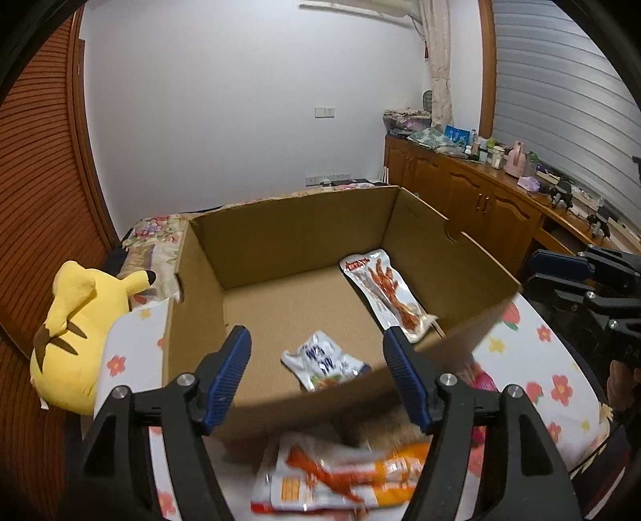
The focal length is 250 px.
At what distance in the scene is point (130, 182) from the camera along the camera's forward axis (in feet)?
4.855

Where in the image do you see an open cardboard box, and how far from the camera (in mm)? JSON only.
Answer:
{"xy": [289, 241], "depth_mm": 336}

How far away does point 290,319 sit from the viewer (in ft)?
1.012

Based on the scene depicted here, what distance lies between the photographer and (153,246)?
0.885 m

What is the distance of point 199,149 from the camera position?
157.1 centimetres

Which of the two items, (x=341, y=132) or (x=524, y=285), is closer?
(x=524, y=285)

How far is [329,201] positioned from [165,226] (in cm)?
103.9

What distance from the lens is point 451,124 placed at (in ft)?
5.139

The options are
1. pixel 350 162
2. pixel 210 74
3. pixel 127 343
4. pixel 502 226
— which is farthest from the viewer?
pixel 350 162

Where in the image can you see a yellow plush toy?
[76,321]

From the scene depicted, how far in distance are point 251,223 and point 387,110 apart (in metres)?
2.122

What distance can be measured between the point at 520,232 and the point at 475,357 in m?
1.156

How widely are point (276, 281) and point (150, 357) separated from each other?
215 mm

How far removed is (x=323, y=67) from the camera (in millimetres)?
1452

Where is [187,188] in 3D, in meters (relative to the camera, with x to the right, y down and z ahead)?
(-1.070, -0.618, 1.721)

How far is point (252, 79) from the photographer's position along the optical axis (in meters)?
1.372

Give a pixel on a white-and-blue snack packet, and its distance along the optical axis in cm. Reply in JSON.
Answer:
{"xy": [321, 361], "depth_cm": 24.5}

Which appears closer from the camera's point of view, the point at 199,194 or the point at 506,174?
the point at 506,174

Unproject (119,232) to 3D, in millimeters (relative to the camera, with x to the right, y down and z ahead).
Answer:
(-1805, -295, 1671)

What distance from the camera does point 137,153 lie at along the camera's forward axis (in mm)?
1376
